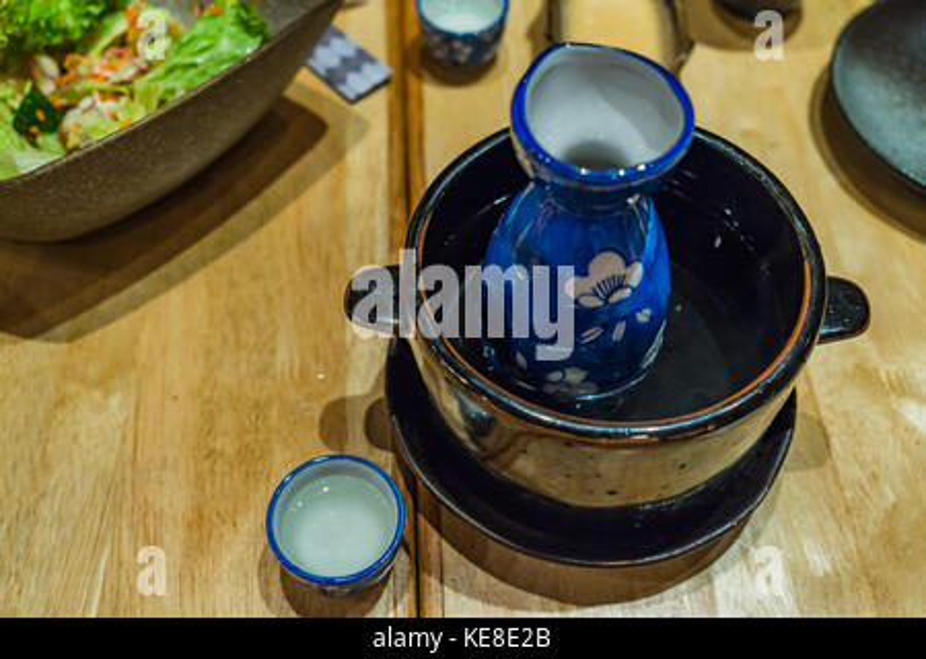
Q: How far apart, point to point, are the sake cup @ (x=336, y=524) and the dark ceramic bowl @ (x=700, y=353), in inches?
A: Around 5.6 inches.
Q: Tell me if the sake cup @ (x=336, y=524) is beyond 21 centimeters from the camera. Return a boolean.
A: true
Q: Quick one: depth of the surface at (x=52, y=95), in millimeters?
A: Somewhere near 628 millimeters.
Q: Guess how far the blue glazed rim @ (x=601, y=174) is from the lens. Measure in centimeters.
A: 41.7 centimeters, roughly.
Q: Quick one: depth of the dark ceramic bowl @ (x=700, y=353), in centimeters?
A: 50.8 centimeters.
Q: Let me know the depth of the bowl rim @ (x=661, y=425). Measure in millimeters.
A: Close to 439 millimeters.
